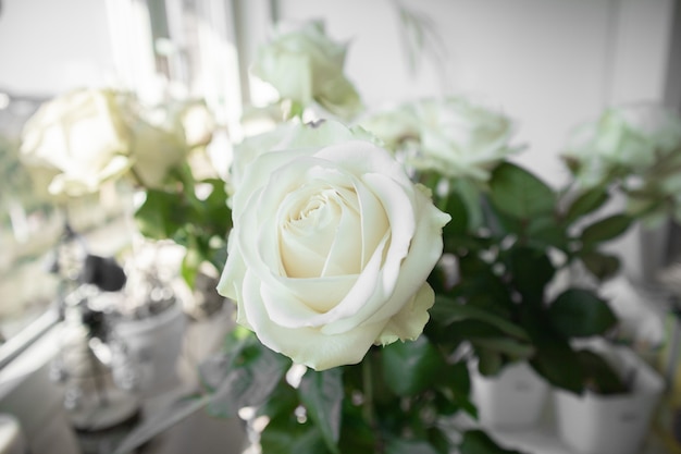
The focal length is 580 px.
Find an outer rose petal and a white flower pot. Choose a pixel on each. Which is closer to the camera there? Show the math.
Outer rose petal: at (306, 336), depth ≈ 23.8 cm
White flower pot: at (150, 351), depth ≈ 60.4 cm
Compare the depths: 23.8 < 60.4
Closer to the camera: outer rose petal
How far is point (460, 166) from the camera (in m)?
0.394
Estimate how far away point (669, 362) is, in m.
0.682
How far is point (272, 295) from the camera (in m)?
0.238
